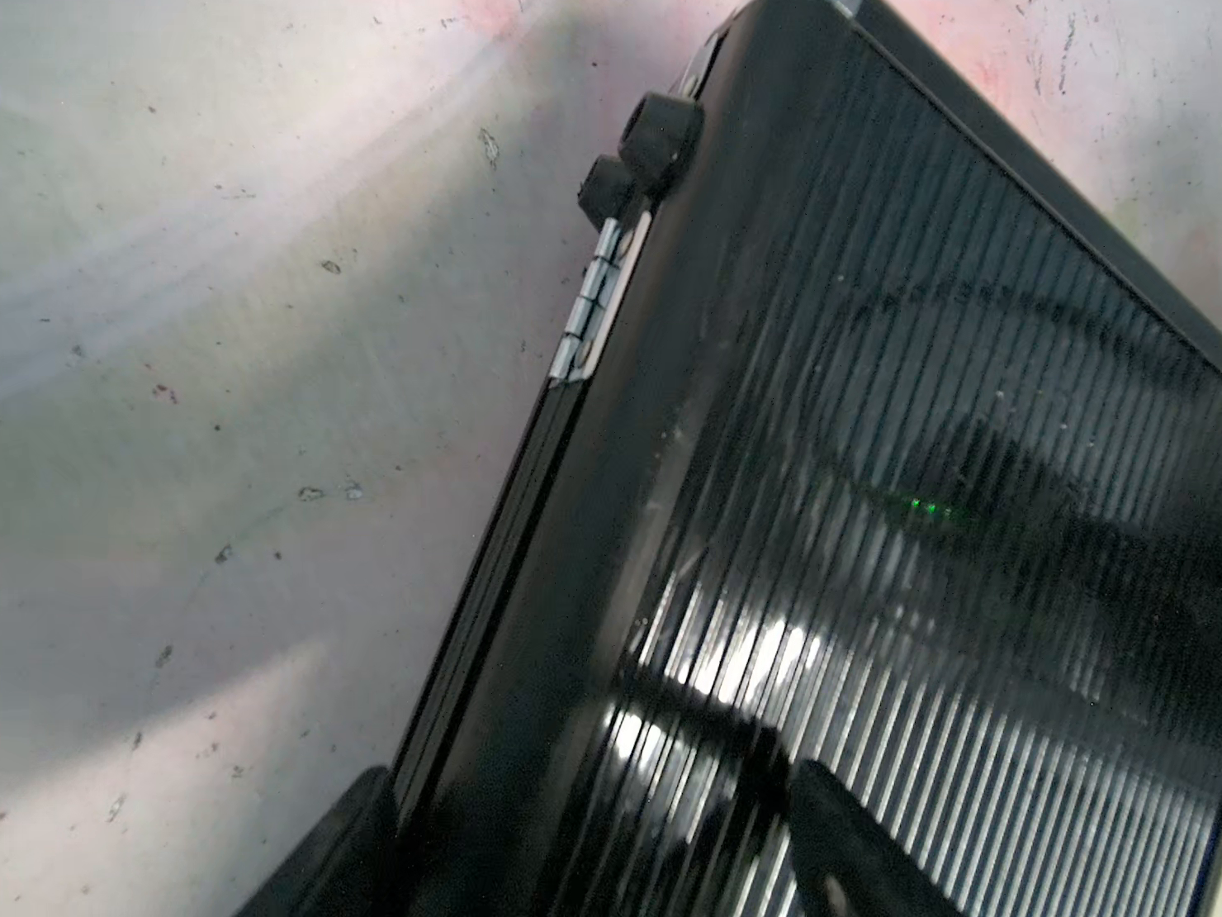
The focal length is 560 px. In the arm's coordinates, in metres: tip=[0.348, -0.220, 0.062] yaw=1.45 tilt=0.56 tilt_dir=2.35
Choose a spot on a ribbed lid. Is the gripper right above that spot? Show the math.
Ribbed lid: pixel (975, 485)
Spot straight below the gripper: (601, 750)
Offset right in the image ≈ 0.072 m
Offset up in the image ≈ 0.041 m
Image right, in the arm's axes = (cos(yaw), sin(yaw)) = (cos(1.45), sin(1.45)) = (0.121, 0.993)
Image up, in the arm's axes = (-sin(yaw), cos(yaw)) = (-0.993, 0.121)
Move = offset right × image right + offset up × image up = 0.072 × (0.121, 0.993) + 0.041 × (-0.993, 0.121) = (-0.032, 0.076) m
New position = tip + move = (0.348, -0.220) + (-0.032, 0.076) = (0.316, -0.144) m
Distance to move = √((-0.032)² + 0.076²) = 0.082 m
Lined up (within 0.02 m)? 0.082 ≥ 0.02, so no
